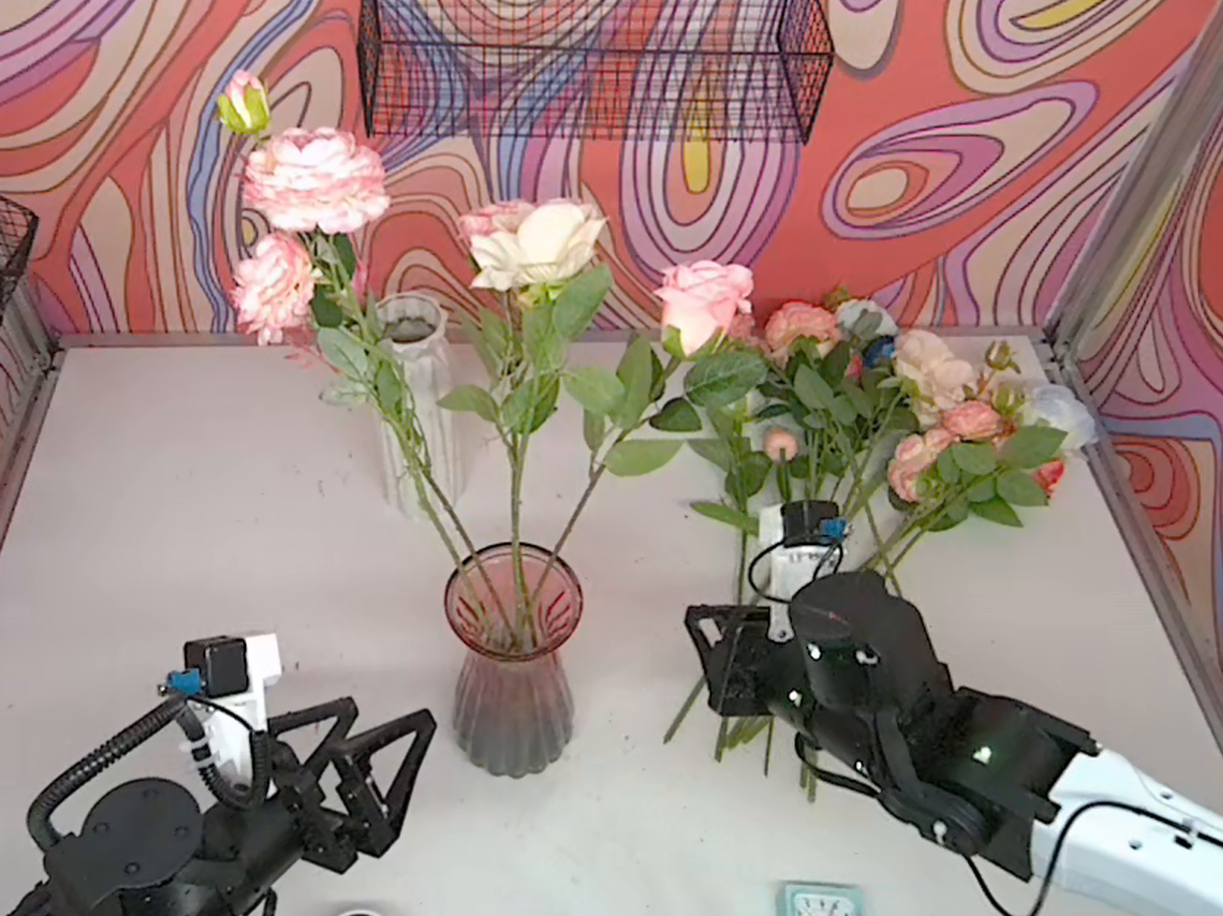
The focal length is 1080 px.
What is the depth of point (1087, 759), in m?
0.552
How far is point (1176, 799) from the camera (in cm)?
52.6
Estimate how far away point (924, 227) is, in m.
1.184
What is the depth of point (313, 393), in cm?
68.5
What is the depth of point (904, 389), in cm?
110.5
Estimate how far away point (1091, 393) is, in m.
1.260
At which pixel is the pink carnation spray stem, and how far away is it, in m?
(304, 189), 0.579 m
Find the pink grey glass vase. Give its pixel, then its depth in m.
(512, 608), 0.808 m
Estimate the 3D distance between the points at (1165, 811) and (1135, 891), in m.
0.041
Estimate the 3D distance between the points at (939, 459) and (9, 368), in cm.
100.5
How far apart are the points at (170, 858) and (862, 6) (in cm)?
92.5
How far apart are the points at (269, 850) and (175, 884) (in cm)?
9.4
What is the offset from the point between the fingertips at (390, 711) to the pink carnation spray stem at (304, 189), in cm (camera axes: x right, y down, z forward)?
-3.4, -31.0, -11.6
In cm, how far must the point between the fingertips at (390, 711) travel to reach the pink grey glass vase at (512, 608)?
14.6
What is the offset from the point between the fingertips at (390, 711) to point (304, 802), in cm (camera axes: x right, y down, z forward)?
-3.6, 2.4, -10.3
